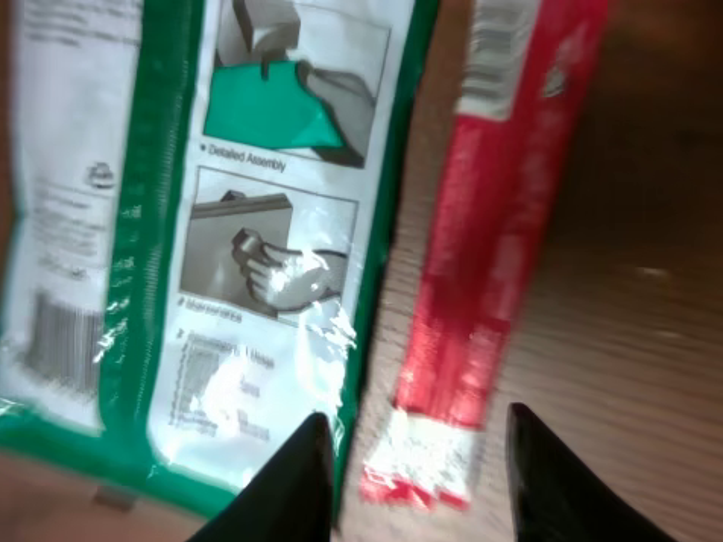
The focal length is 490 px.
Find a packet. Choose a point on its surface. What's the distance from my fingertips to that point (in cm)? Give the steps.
Where the fingertips would meet: at (407, 452), depth ~ 9.5 cm
Packet: at (532, 47), depth ~ 12.8 cm
Forward = object depth - fingertip depth = 12.8 - 9.5 = 3.3 cm
Right of the fingertips ~ 3.2 cm
Down from the fingertips ~ -9.3 cm
Total distance = sqrt(forward**2 + right**2 + down**2) = sqrt(3.3**2 + 3.2**2 + (-9.3)**2) = 10.4 cm
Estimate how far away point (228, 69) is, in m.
0.135
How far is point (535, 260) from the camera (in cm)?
13.7
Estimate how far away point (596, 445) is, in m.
0.141
